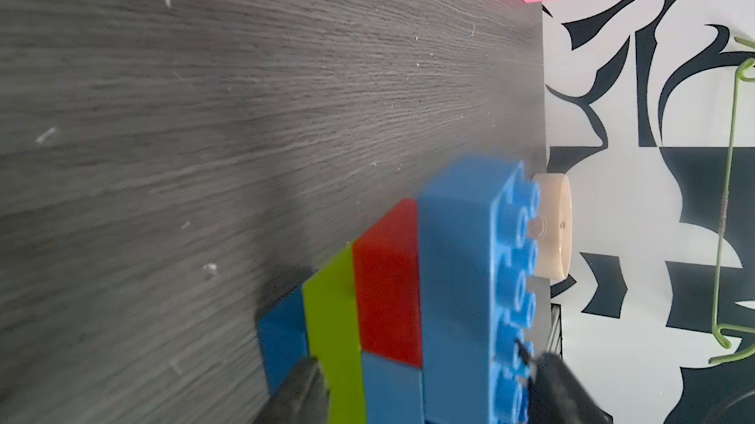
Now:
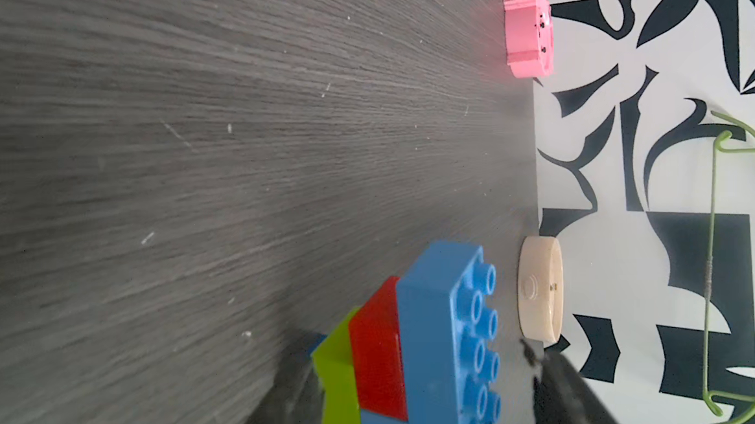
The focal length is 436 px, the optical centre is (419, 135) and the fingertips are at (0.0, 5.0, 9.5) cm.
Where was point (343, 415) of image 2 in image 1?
[340, 358]
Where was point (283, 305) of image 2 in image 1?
[259, 233]
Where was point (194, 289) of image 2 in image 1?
[128, 208]
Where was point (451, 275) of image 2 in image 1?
[490, 188]
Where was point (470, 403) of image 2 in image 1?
[503, 350]
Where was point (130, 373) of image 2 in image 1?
[35, 316]
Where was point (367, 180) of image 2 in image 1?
[360, 93]
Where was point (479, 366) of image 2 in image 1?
[519, 303]
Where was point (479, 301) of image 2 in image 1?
[524, 222]
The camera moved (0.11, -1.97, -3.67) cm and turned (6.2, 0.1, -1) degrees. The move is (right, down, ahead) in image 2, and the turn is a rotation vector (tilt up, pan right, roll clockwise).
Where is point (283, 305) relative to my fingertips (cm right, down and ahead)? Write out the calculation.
Same point in image 1: (259, 233)
Lens distortion: small
Without the rotation = (259, 233) rotated by (-6.2, -0.1, 1) degrees = (251, 281)
Parallax in x = 251 - 283 = -32 px
Pixels from centre = 251 - 419 = -168 px
Depth = (focal length · move right - pixels from centre · move ahead) / parallax = (436 · 0.11 - (-168) · (-3.67)) / (-32) = (47.96 - 616.56) / (-32) = -568.6 / (-32) = 17.8 cm
Right of the camera ≈ -5.6 cm
Down from the camera ≈ 6.5 cm
Offset = (right, down, depth) - fingertips = (-5.6, 6.5, 17.8) - (0.0, 5.0, 9.5) = (-5.6, 1.5, 8.3) cm
Would the fingertips close on that exact spot? no
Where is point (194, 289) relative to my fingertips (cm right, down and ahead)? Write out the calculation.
Same point in image 1: (128, 208)
Lens distortion: small
Without the rotation = (128, 208) rotated by (-6.2, -0.1, 1) degrees = (118, 252)
Parallax in x = 118 - 194 = -76 px
Pixels from centre = 118 - 419 = -301 px
Depth = (focal length · move right - pixels from centre · move ahead) / parallax = (436 · 0.11 - (-301) · (-3.67)) / (-76) = (47.96 - 1104.67) / (-76) = -1056.71 / (-76) = 13.9 cm
Right of the camera ≈ -7.3 cm
Down from the camera ≈ 4.6 cm
Offset = (right, down, depth) - fingertips = (-7.3, 4.6, 13.9) - (0.0, 5.0, 9.5) = (-7.3, -0.4, 4.4) cm
Would the fingertips close on that exact spot? no
